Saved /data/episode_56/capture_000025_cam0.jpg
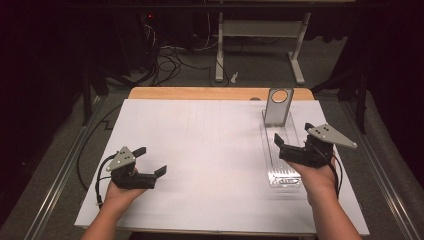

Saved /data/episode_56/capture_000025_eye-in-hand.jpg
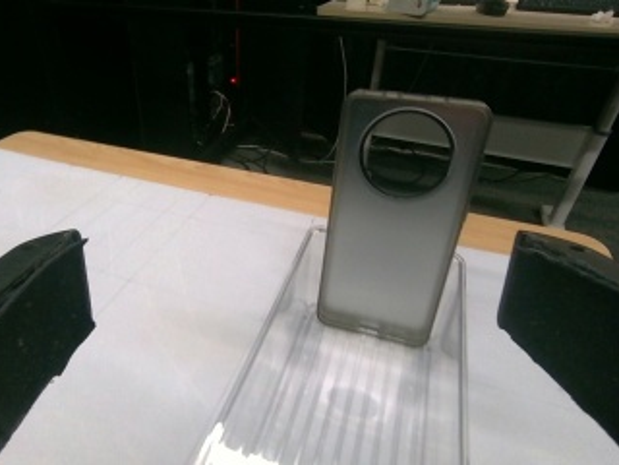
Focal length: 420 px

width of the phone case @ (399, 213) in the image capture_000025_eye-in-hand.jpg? roughly 7.9 cm
